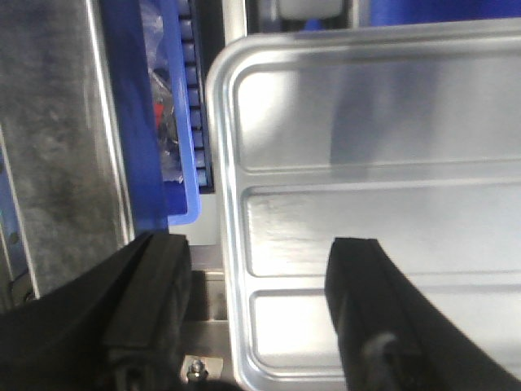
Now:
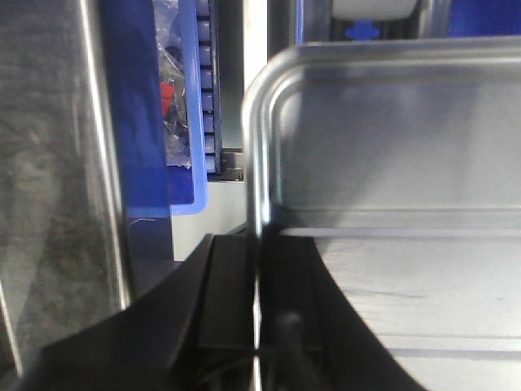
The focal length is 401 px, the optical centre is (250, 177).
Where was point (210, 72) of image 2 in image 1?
[197, 90]
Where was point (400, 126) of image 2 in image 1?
[333, 90]
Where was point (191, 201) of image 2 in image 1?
[185, 212]
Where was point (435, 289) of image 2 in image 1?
[376, 224]
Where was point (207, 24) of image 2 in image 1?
[191, 46]
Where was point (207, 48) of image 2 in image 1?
[193, 68]
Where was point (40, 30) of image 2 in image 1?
[59, 28]
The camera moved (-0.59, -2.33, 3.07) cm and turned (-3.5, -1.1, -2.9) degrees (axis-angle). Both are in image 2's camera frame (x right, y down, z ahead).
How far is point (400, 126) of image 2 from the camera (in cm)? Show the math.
In image 1: (333, 90)
Lens distortion: small
Without the rotation = (333, 90) rotated by (3.5, 1.1, 2.9) degrees = (347, 68)
Disparity in y = 68 - 126 = -58 px
Pixels from centre = 68 - 177 = -109 px
Depth = (focal length * move down - pixels from centre * move ahead) / disparity = (401 * (-2.33) - (-109) * 3.07) / (-58) = (-934.33 - (-334.63)) / (-58) = -599.7 / (-58) = 10.3 cm
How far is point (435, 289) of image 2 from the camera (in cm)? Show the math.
In image 1: (376, 224)
Lens distortion: small
Without the rotation = (376, 224) rotated by (3.5, 1.1, 2.9) degrees = (382, 206)
Disparity in y = 206 - 289 = -83 px
Pixels from centre = 206 - 177 = 29 px
Depth = (focal length * move down - pixels from centre * move ahead) / disparity = (401 * (-2.33) - 29 * 3.07) / (-83) = (-934.33 - 89.03) / (-83) = -1023.36 / (-83) = 12.3 cm
